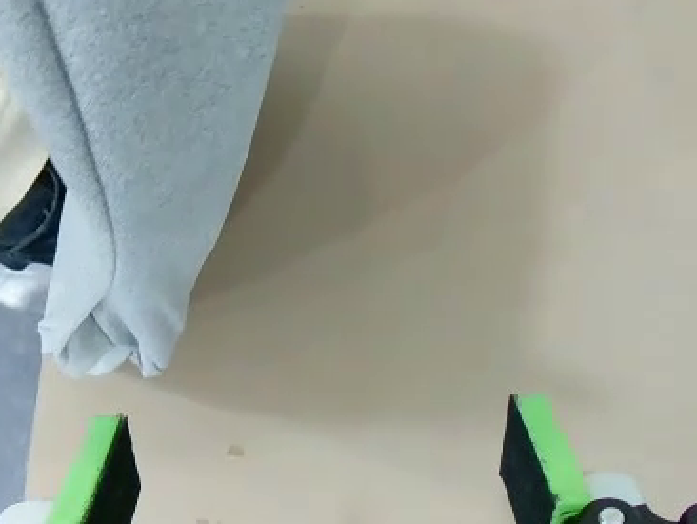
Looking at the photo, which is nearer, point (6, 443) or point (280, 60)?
point (280, 60)

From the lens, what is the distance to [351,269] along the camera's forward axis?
0.474 m

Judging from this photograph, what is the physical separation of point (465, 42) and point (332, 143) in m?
0.124

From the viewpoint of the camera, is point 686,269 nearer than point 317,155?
Yes

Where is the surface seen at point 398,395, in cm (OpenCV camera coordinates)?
(3.4, 8.7, 44.7)

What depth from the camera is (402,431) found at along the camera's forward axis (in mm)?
441

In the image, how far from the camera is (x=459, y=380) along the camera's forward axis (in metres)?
0.438

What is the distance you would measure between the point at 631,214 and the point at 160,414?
359mm

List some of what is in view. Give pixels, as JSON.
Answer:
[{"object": "pants", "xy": [134, 20]}]

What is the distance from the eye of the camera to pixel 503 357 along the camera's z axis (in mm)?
433

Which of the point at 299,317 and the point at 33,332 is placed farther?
the point at 33,332

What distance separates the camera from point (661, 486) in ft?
1.270

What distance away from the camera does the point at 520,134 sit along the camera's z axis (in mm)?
459

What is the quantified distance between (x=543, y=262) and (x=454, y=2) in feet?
0.678

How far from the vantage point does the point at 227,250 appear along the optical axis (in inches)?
19.82

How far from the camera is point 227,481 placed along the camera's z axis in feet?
1.531

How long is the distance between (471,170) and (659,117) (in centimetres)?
13.8

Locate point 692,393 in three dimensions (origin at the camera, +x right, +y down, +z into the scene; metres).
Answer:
(0.217, 0.085, 0.393)
